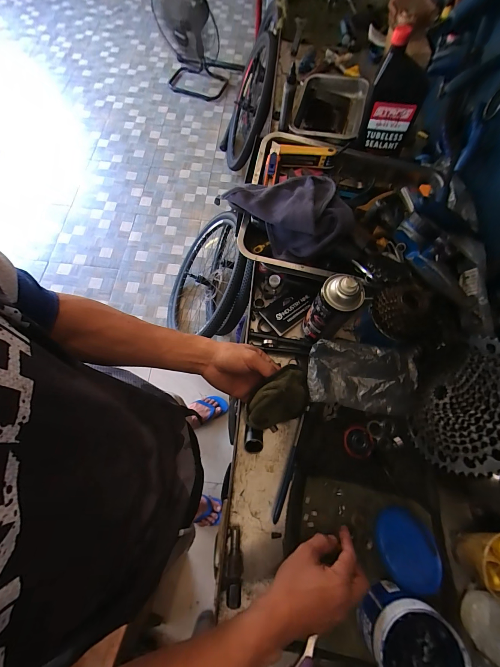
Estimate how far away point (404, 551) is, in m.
0.42
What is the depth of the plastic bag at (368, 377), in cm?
50.0
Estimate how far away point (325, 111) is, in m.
0.75
